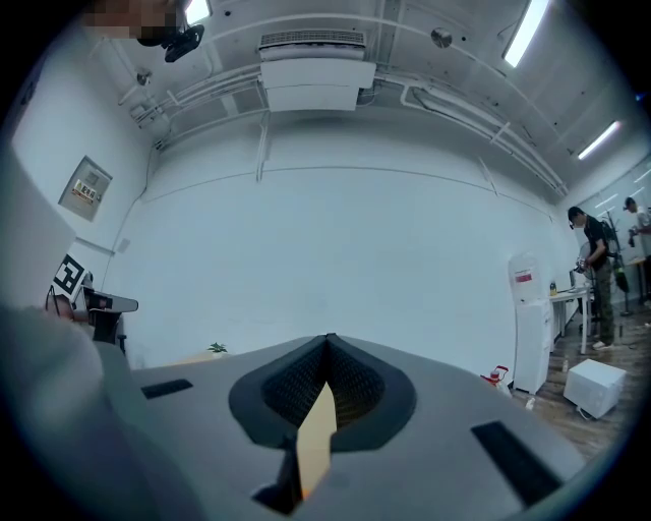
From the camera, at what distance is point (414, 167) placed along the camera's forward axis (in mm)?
1211

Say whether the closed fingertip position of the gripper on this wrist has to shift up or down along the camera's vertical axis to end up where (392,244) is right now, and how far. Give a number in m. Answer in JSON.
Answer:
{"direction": "up", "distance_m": 0.157}

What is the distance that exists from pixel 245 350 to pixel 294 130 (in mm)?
1997

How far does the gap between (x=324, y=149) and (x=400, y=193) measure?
789mm

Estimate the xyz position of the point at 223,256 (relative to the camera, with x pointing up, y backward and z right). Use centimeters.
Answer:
(2.1, -95.0, -71.0)

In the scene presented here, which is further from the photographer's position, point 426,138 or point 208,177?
point 426,138

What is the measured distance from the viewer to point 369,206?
3.508ft

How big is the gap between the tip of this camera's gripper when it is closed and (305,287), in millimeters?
816

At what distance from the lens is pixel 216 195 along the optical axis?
1086 millimetres

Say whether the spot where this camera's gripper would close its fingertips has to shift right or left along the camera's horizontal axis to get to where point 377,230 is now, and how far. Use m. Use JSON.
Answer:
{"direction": "right", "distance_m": 0.364}

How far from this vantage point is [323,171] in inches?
45.38

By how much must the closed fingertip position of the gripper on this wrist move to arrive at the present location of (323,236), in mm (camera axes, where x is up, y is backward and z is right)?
(206, -890, -6)

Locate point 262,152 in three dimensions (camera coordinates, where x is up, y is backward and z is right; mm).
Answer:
(989, -1183, -577)

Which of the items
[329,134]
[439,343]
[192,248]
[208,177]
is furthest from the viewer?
[329,134]

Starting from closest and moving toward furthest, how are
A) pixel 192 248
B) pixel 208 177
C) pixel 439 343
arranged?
pixel 439 343
pixel 192 248
pixel 208 177

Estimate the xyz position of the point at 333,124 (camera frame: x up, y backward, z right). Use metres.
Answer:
(1.493, -1.372, 0.079)

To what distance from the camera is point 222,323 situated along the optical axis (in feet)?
2.732

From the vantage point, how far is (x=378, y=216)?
1049 millimetres

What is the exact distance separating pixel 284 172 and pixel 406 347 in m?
1.554

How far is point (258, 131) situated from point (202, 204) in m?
0.980

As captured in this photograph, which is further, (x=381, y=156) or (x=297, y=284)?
(x=381, y=156)

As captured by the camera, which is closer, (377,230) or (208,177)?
(377,230)

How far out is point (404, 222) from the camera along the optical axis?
3.420 feet

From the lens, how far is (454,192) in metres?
1.153

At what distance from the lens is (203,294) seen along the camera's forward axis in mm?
877

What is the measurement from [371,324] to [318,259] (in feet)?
1.654

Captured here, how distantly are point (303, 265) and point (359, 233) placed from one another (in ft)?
1.391
